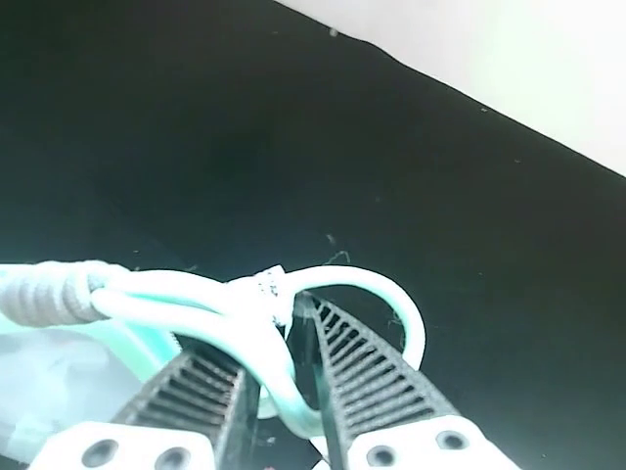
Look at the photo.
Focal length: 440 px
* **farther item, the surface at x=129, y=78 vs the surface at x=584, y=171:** The surface at x=129, y=78.
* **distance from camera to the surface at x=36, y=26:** 546 millimetres.
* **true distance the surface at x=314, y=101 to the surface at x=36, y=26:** 368 millimetres.
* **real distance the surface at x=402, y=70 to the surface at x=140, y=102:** 283 millimetres.
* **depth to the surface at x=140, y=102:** 478 millimetres.
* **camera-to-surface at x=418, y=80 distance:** 469 millimetres.
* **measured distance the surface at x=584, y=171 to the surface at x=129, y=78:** 472 millimetres.
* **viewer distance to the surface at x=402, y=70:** 477 millimetres.
